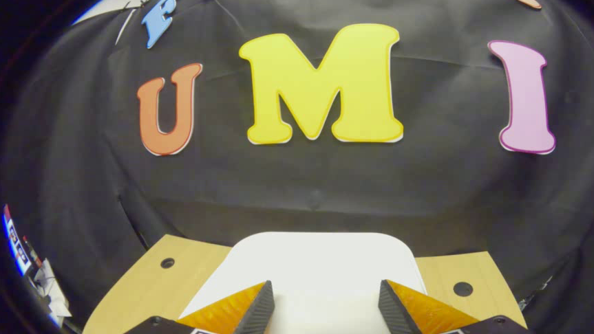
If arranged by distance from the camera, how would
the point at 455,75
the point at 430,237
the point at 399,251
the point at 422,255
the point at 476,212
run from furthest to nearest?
the point at 422,255
the point at 430,237
the point at 476,212
the point at 455,75
the point at 399,251

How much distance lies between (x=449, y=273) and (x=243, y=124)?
686mm

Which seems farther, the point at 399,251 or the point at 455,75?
the point at 455,75

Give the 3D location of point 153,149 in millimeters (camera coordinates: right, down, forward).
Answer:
(-489, -83, 626)

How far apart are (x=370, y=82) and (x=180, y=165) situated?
573 mm

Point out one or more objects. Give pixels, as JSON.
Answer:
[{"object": "lid", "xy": [313, 282]}]

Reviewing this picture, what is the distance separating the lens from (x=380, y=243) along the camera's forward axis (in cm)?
21.7

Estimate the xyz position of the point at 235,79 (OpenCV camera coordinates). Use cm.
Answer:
(-15.7, -24.7, 49.2)

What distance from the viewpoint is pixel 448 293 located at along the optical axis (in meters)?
0.345

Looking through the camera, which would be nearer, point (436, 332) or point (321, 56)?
point (436, 332)

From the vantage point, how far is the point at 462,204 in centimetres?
38.8

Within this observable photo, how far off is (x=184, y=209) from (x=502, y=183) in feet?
2.992

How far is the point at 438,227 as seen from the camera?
1.419 ft

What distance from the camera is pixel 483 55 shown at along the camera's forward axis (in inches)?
10.79

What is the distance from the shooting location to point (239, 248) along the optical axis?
237 mm

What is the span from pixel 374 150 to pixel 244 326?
1.390 ft

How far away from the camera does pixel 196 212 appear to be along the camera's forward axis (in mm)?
654

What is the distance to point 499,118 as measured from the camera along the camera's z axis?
29.3 centimetres
